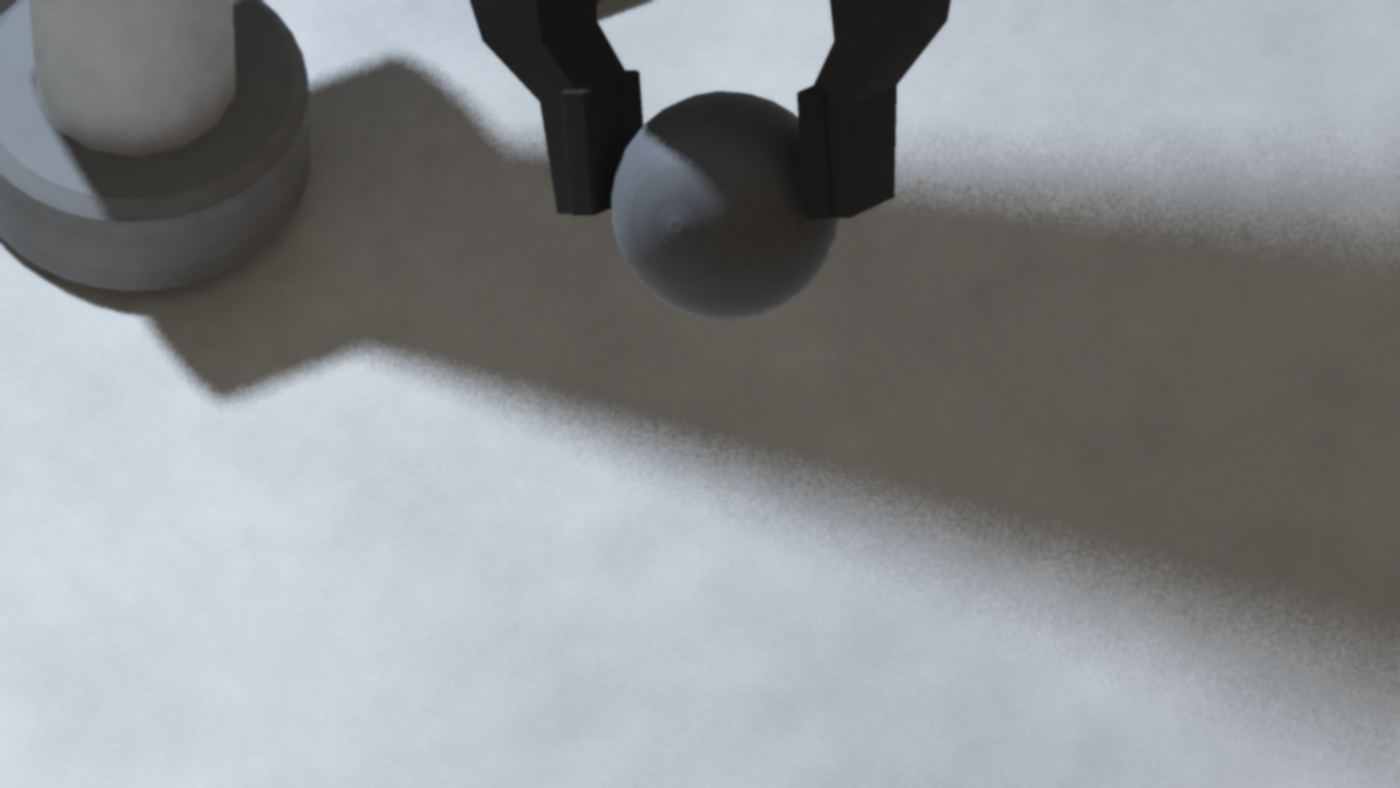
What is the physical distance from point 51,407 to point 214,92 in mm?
87

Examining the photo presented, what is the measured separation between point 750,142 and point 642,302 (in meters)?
0.399

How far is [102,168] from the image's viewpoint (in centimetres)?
149.8

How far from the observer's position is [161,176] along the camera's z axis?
1.498m

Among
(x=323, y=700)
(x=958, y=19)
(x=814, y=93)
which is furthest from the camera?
(x=958, y=19)

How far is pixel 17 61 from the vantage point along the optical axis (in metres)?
1.519

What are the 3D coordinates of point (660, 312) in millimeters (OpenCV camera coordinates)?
(-10, -20, 1521)

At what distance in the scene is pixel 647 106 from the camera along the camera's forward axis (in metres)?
1.562

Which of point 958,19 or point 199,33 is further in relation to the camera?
point 958,19

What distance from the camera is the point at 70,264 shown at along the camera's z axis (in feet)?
4.958

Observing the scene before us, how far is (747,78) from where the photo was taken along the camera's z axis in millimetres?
1569

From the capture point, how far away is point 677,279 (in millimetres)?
1129

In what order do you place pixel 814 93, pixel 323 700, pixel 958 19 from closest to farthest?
pixel 814 93, pixel 323 700, pixel 958 19

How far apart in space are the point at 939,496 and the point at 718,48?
15.2 cm

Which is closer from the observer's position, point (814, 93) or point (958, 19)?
point (814, 93)

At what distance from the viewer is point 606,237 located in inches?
60.44

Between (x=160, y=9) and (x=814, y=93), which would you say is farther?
(x=160, y=9)

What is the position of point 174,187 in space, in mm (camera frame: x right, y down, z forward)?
(-129, -51, 1495)

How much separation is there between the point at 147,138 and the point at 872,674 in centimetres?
22.3

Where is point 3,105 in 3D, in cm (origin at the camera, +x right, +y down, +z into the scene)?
(-17.2, -7.1, 151.0)

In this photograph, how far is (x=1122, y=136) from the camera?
156.0 cm

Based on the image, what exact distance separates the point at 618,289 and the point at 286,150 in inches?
3.54
